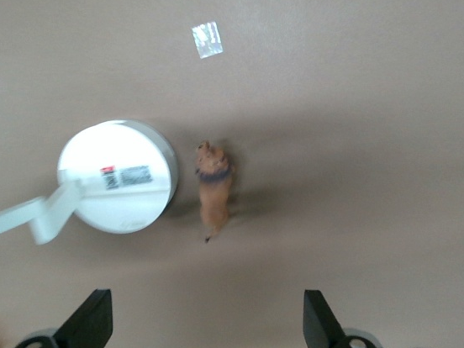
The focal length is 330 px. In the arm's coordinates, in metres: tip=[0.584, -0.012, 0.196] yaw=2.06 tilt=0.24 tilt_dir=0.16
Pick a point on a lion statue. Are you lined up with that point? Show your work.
Lion statue: pixel (213, 190)
Going straight down, the gripper lands at: (234, 173)
Offset right in the image ≈ -0.015 m
Offset up in the image ≈ 0.001 m
Image right, in the arm's axes = (cos(yaw), sin(yaw)) = (cos(2.06), sin(2.06)) = (-0.470, 0.883)
Image up, in the arm's axes = (-sin(yaw), cos(yaw)) = (-0.883, -0.470)
Move = offset right · image right + offset up · image up = -0.015 · (-0.470, 0.883) + 0.001 · (-0.883, -0.470) = (0.006, -0.014) m
Target = tip + move = (0.584, -0.012) + (0.006, -0.014) = (0.590, -0.026) m
Distance to move = √(0.006² + (-0.014)²) = 0.015 m
Lined up (within 0.02 m)? 0.015 < 0.02, so yes
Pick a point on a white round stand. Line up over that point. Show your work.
White round stand: pixel (117, 176)
Going straight down, the gripper lands at: (234, 173)
Offset right in the image ≈ -0.122 m
Offset up in the image ≈ 0.004 m
Image right, in the arm's axes = (cos(yaw), sin(yaw)) = (cos(2.06), sin(2.06)) = (-0.470, 0.883)
Image up, in the arm's axes = (-sin(yaw), cos(yaw)) = (-0.883, -0.470)
Move = offset right · image right + offset up · image up = -0.122 · (-0.470, 0.883) + 0.004 · (-0.883, -0.470) = (0.054, -0.110) m
Target = tip + move = (0.584, -0.012) + (0.054, -0.110) = (0.638, -0.122) m
Distance to move = √(0.054² + (-0.110)²) = 0.123 m
Lined up before the move (within 0.02 m)? 0.123 ≥ 0.02, so no
